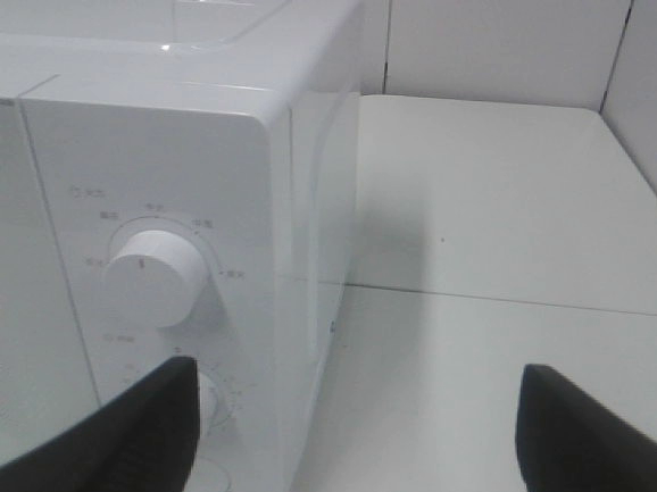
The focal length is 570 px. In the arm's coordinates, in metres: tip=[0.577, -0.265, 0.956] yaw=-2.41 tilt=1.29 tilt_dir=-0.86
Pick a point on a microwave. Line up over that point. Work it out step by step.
Microwave: at (177, 133)
Going straight down, the gripper lands: below the image
Gap right in the image ≈ -0.067 m
Gap up in the image ≈ 0.119 m
Image right, in the arm's axes = (cos(yaw), sin(yaw)) = (cos(-2.41), sin(-2.41)) = (-0.744, -0.668)
Image up, in the arm's axes = (-sin(yaw), cos(yaw)) = (0.668, -0.744)
Move = gap right × image right + gap up × image up = -0.067 × (-0.744, -0.668) + 0.119 × (0.668, -0.744) = (0.129, -0.044) m
New position = tip + move = (0.577, -0.265) + (0.129, -0.044) = (0.706, -0.309) m
Distance to move = √(0.129² + (-0.044)²) = 0.136 m
Lined up before moving (within 0.02 m)? 0.136 ≥ 0.02, so no
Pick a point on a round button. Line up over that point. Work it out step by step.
Round button: at (155, 278)
Going straight down, the gripper lands: below the image
Gap right in the image ≈ -0.078 m
Gap up in the image ≈ 0.098 m
Image right, in the arm's axes = (cos(yaw), sin(yaw)) = (cos(-2.41), sin(-2.41)) = (-0.744, -0.668)
Image up, in the arm's axes = (-sin(yaw), cos(yaw)) = (0.668, -0.744)
Move = gap right × image right + gap up × image up = -0.078 × (-0.744, -0.668) + 0.098 × (0.668, -0.744) = (0.123, -0.021) m
New position = tip + move = (0.577, -0.265) + (0.123, -0.021) = (0.700, -0.286) m
Distance to move = √(0.123² + (-0.021)²) = 0.125 m
Lined up before moving (within 0.02 m)? 0.125 ≥ 0.02, so no
